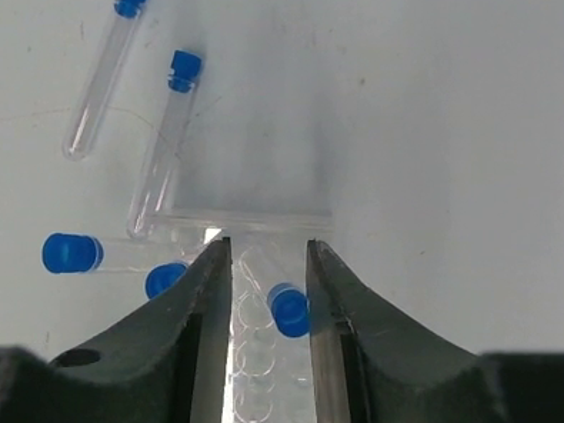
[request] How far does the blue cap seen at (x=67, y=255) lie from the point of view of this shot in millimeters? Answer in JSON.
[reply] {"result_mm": 172}
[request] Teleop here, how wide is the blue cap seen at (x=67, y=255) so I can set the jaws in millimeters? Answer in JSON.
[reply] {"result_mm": 12}
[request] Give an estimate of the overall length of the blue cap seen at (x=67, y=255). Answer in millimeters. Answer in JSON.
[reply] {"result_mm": 19}
